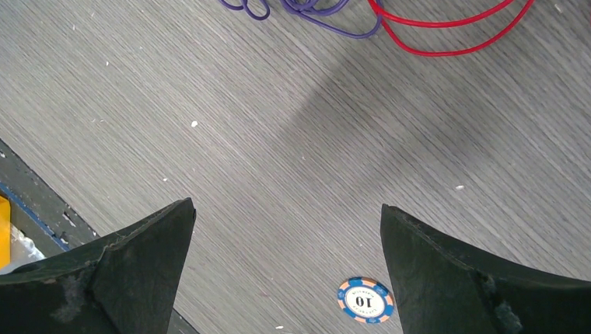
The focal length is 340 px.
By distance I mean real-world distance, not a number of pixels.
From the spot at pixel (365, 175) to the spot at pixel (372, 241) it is 0.047 m.
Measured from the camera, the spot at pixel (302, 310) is 0.270 m away.
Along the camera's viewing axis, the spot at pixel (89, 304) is 0.073 m out.
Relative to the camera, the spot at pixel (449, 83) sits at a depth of 0.168 m.
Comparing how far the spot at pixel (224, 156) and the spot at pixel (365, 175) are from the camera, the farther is the spot at pixel (224, 156).
